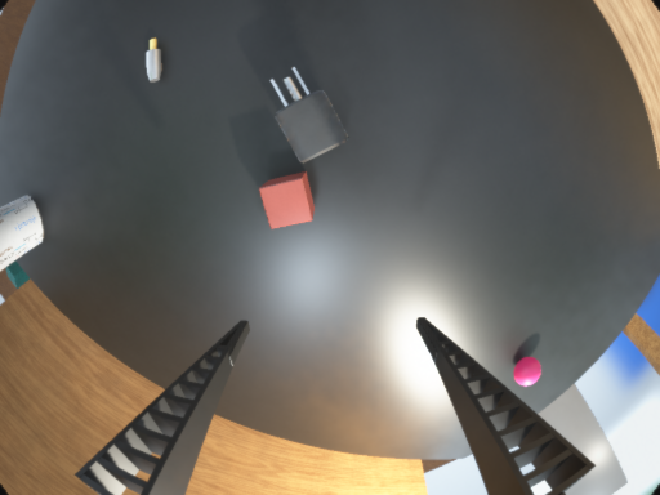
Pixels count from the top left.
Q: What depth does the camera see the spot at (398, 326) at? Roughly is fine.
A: ~21 cm
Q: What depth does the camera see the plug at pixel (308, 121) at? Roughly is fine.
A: ~11 cm
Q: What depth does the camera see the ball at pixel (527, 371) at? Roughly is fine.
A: ~22 cm
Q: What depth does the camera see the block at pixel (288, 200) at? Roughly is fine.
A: ~14 cm
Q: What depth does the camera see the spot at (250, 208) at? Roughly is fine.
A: ~16 cm
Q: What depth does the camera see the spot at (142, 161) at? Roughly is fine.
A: ~15 cm
